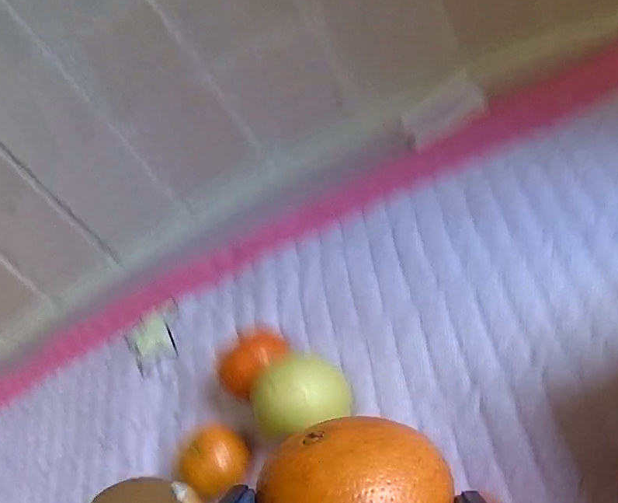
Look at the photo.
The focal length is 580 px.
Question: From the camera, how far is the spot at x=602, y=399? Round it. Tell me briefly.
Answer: The distance from the camera to the spot at x=602, y=399 is 0.21 m.

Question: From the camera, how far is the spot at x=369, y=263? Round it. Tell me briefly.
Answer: The distance from the camera to the spot at x=369, y=263 is 0.33 m.

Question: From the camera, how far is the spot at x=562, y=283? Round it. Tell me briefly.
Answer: The distance from the camera to the spot at x=562, y=283 is 0.26 m.

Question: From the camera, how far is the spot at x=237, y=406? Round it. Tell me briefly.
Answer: The distance from the camera to the spot at x=237, y=406 is 0.31 m.

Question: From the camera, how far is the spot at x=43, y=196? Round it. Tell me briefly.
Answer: The distance from the camera to the spot at x=43, y=196 is 0.40 m.

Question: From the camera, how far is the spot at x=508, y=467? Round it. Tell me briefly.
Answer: The distance from the camera to the spot at x=508, y=467 is 0.22 m.

